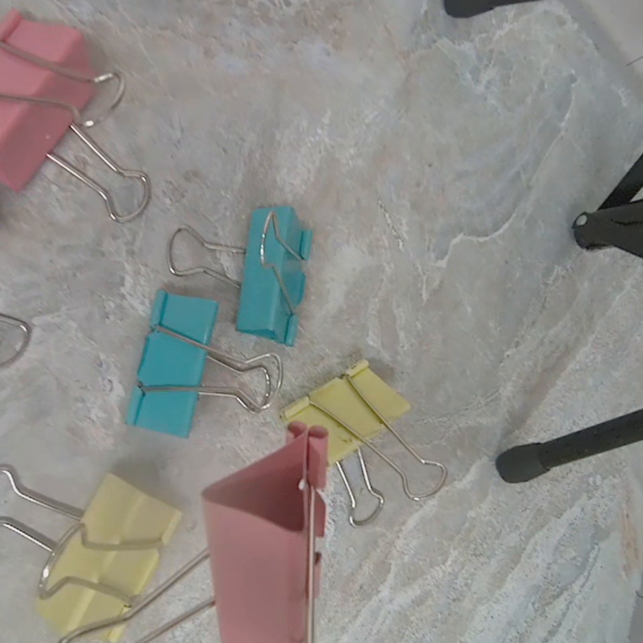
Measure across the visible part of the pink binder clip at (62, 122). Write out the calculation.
True span ≈ 5.0 cm
Edge pixels: (13, 189), (99, 74)
Apparent span = √((99 - 13)² + (189 - 74)²) = 144 px
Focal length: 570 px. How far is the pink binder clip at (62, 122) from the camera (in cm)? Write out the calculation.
Distance = focal length × true span / apparent span = 570 × 5.0 / 144 = 19.8 cm
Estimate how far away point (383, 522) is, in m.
0.282
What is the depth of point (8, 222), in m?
0.204
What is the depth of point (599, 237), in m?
0.329
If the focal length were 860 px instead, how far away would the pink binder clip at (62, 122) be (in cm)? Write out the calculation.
Distance = focal length × true span / apparent span = 860 × 5.0 / 144 = 29.9 cm
